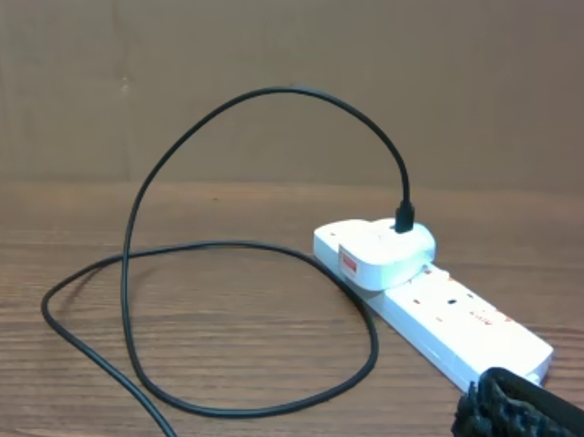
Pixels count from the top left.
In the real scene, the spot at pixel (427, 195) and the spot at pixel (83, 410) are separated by 43.5 cm, point to point.
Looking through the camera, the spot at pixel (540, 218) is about 57.7 cm away.
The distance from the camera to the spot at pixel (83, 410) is 31.7 cm.
